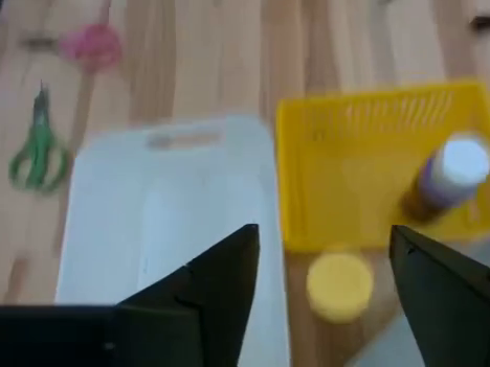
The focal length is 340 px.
Q1. Which side of the photo is the yellow basket located at (x=359, y=140) not on, left or right?
A1. left

Q2. If the robot turned its wrist camera as little as possible so that the yellow basket located at (x=359, y=140) ended up dead centre, would it turn left or right?
A2. right

